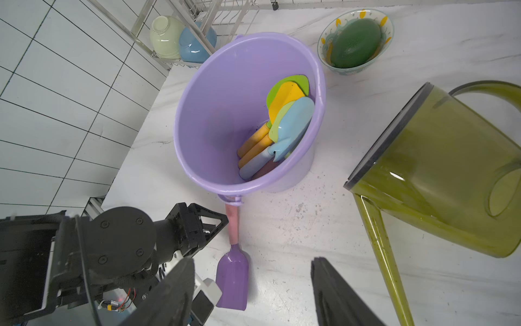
- To keep clear of the watering can at (440, 175), which way should the gripper head, right or left, from the camera's view?
- left
- If one arm comes in from the left edge of the photo and another from the right, which arm is farther from the watering can at (440, 175), left or right?
- left
